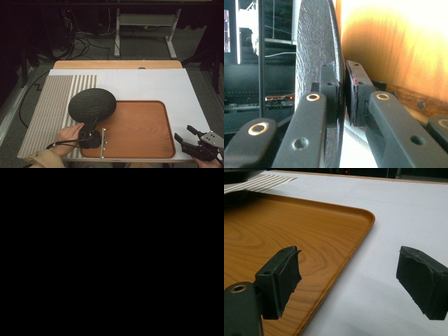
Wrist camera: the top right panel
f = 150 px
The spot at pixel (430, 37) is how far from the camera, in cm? 11.6 cm
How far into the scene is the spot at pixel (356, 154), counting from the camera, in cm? 19.2 cm
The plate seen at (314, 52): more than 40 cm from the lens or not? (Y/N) N
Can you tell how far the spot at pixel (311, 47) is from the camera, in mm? 164 mm
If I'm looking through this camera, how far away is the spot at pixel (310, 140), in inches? 2.1 in
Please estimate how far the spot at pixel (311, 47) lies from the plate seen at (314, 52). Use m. 0.008 m
